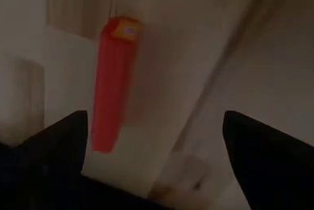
- To grab the red block at (113, 85), do I steer left or right?
= left
- What's the camera's distance to the red block at (113, 85)? In inches, please. Just the number.
= 4.8
- vertical distance from gripper axis to the red block at (113, 85) (gripper frame)? In inches, please.
= up 0.5
